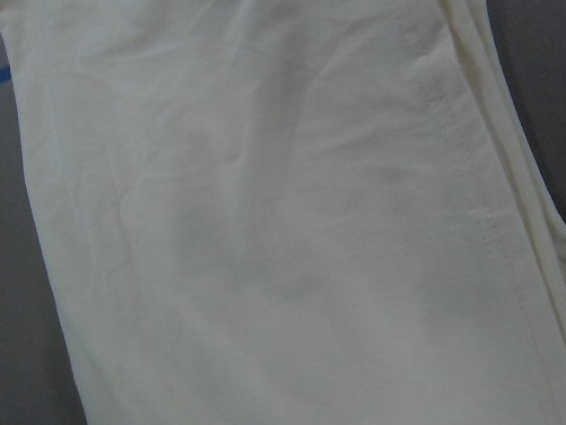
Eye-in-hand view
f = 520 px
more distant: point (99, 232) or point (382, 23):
point (99, 232)
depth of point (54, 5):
34.1 cm
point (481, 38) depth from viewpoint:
23.5 cm
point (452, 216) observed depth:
24.0 cm
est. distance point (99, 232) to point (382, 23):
20.4 cm
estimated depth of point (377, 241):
25.4 cm
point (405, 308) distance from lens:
24.9 cm
